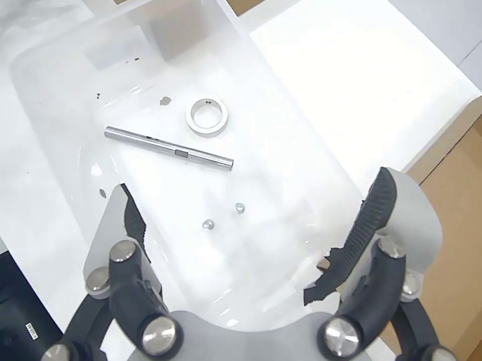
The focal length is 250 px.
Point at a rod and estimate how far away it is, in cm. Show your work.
Position in the image: (169, 146)
Opposite edges: (104, 131), (232, 166)
Size in the image = √((232 - 104)² + (166 - 131)²) = 133 px
Real size ≈ 15.4 cm
Depth = focal length × real size / size in the image = 250 × 15.4 / 133 = 28.9 cm
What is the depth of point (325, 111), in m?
0.319
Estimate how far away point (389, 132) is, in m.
0.319
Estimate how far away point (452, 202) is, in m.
0.295
